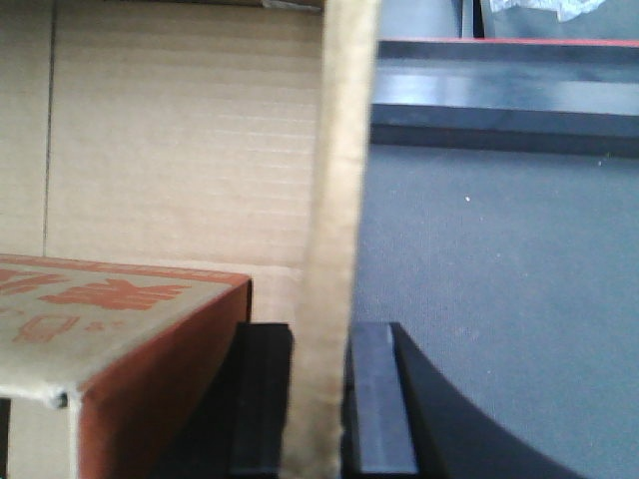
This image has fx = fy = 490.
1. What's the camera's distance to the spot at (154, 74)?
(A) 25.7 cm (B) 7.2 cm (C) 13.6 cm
(A)
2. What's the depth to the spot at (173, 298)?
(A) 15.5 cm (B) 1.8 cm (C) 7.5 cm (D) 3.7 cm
(A)
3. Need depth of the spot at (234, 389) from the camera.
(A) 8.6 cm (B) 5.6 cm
(A)
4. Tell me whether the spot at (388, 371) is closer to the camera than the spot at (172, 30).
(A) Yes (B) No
(A)
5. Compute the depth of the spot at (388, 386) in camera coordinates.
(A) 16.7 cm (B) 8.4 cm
(B)
